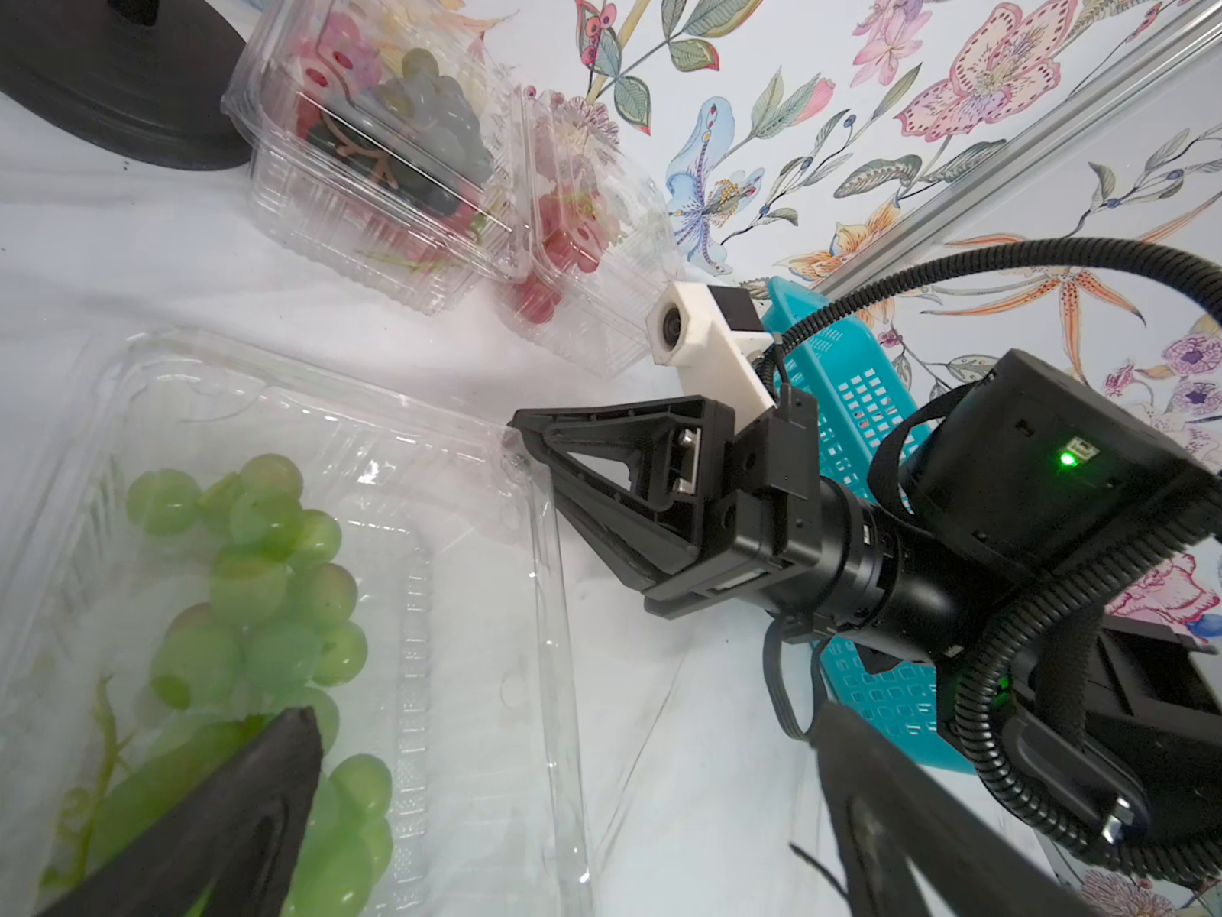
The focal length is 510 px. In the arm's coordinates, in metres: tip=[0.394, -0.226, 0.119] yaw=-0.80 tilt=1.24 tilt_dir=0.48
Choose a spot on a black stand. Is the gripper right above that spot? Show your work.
Black stand: at (120, 68)
Where the gripper would land: (349, 795)
Gap right in the picture ≈ -0.159 m
Gap up in the picture ≈ 0.217 m
Picture right, in the arm's axes = (cos(yaw), sin(yaw)) = (cos(-0.80), sin(-0.80)) = (0.697, -0.717)
Picture up, in the arm's axes = (-sin(yaw), cos(yaw)) = (0.717, 0.697)
Move = gap right * picture right + gap up * picture up = -0.159 * (0.697, -0.717) + 0.217 * (0.717, 0.697) = (0.045, 0.265) m
New position = tip + move = (0.394, -0.226) + (0.045, 0.265) = (0.439, 0.039) m
Length of the move = sqrt(0.045^2 + 0.265^2) = 0.269 m
Lined up (within 0.02 m)? 0.269 >= 0.02, so no
